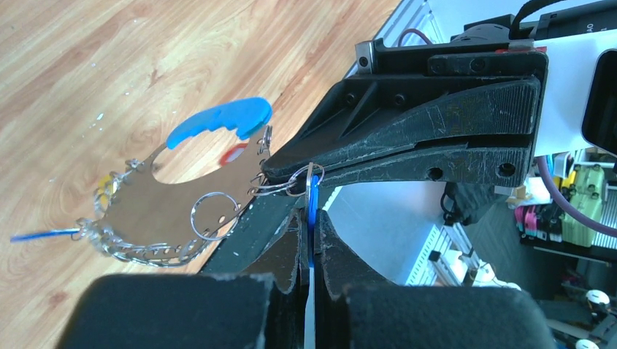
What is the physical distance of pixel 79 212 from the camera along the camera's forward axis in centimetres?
34.0

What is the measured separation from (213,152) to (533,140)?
1.213 feet

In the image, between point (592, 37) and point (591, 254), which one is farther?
point (591, 254)

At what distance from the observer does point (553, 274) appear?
16.261 feet

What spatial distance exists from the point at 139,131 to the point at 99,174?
2.50 inches

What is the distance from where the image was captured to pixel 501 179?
0.488 ft

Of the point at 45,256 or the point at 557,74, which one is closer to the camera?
the point at 557,74

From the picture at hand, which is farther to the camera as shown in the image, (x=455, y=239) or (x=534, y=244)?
(x=534, y=244)

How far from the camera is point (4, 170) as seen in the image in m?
0.300

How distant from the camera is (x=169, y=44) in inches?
15.06

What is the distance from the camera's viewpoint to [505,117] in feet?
0.435

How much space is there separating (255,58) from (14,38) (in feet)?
0.844

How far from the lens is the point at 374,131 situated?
0.142 meters

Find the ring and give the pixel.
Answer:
(290, 180)

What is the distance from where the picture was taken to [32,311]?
321 millimetres

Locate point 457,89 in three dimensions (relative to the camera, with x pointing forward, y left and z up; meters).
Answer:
(0.148, -0.070, 0.040)

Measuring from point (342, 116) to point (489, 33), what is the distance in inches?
5.10

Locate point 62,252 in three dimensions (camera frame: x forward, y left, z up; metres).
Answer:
(0.332, 0.259, -0.082)

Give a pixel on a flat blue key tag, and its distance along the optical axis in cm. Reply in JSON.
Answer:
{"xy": [312, 200], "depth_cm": 12.9}
